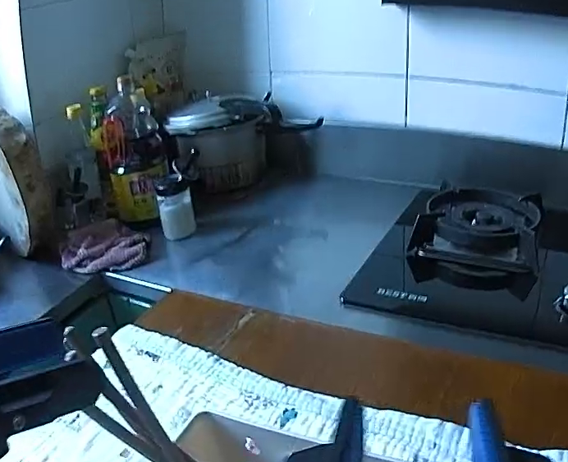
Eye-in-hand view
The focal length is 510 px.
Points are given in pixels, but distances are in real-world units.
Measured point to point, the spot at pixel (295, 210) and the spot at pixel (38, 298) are 51.5 centimetres apart.
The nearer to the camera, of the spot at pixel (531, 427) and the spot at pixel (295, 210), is the spot at pixel (531, 427).
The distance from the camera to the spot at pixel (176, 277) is 80.7 centimetres.
